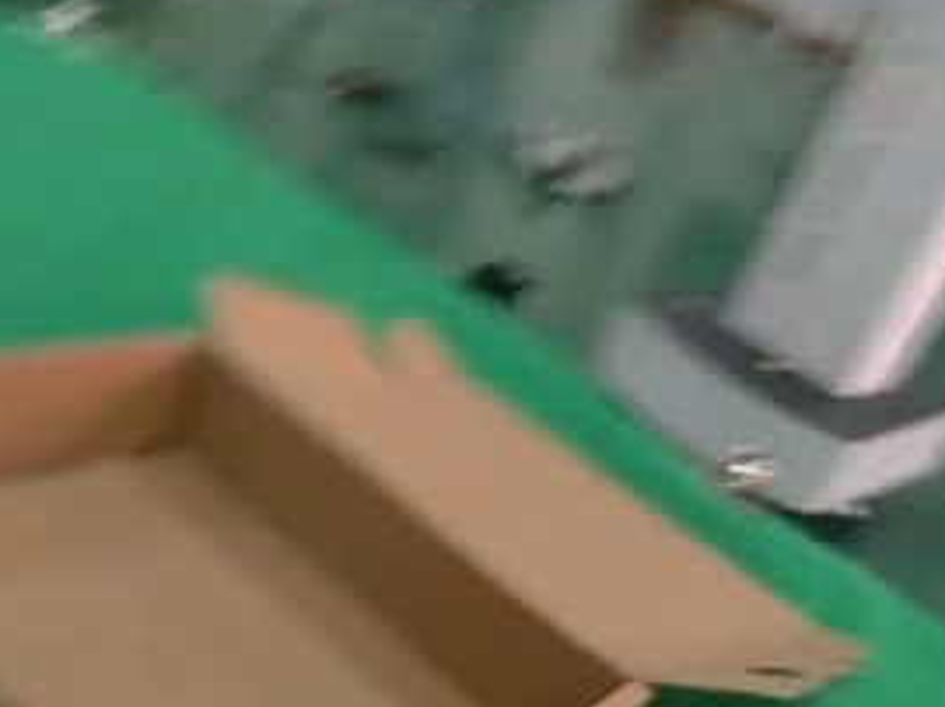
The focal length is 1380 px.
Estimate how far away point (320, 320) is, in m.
0.710
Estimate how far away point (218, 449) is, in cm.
59.9
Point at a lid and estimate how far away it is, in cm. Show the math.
Location: (572, 540)
Endpoints: (226, 284), (789, 695)
Size in the image = √((789 − 226)² + (695 − 284)²) = 697 px
True size ≈ 31.3 cm
Depth = focal length × true size ÷ size in the image = 1380 × 31.3 ÷ 697 = 62.0 cm
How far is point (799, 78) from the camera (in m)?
6.930
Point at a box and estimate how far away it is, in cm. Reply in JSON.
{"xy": [313, 624], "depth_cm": 54.3}
